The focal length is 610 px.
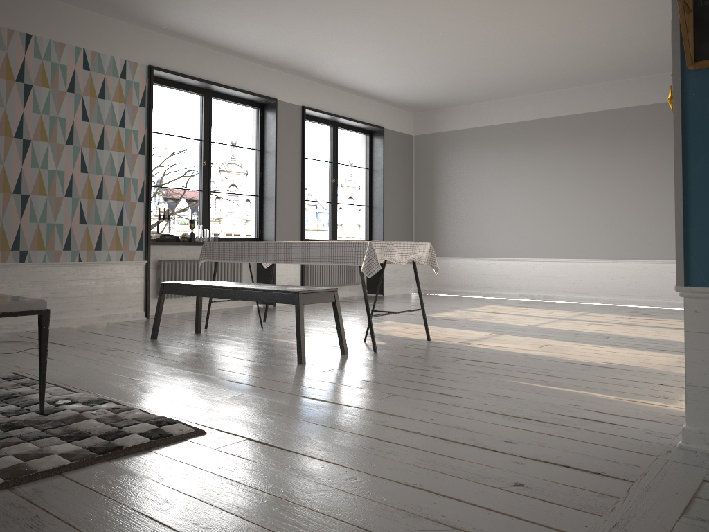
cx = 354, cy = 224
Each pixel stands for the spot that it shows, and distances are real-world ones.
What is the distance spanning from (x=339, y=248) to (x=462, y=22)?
3.00 m

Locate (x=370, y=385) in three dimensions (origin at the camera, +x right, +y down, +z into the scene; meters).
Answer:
(0.09, 0.86, 3.28)

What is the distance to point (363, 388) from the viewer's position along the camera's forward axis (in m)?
3.19

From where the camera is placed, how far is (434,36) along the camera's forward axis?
6.54 meters

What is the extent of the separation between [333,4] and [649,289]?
540cm

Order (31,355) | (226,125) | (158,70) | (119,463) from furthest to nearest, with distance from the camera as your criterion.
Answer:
(226,125) > (158,70) > (31,355) > (119,463)

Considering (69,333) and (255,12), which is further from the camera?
(255,12)

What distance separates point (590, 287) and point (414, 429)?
6596 millimetres

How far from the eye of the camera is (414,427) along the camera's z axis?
2.50m

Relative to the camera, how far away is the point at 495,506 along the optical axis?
1740 mm

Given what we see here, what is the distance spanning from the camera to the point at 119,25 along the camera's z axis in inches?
241

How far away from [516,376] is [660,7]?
415 cm

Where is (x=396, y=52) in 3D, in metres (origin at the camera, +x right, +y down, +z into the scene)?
(0.49, -1.98, 7.11)

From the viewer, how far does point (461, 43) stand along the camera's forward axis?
22.3 feet

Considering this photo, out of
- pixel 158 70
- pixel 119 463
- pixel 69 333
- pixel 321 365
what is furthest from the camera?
pixel 158 70

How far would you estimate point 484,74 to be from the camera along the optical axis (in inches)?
314

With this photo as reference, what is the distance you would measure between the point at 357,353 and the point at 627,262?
17.2 feet

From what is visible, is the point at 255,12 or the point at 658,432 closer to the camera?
the point at 658,432

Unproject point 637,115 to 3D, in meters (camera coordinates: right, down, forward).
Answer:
(3.72, -1.43, 8.07)

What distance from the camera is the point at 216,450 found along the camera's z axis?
7.26ft

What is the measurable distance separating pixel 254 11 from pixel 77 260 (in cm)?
289

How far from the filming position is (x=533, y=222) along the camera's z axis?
891cm

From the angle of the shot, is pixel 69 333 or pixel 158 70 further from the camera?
pixel 158 70
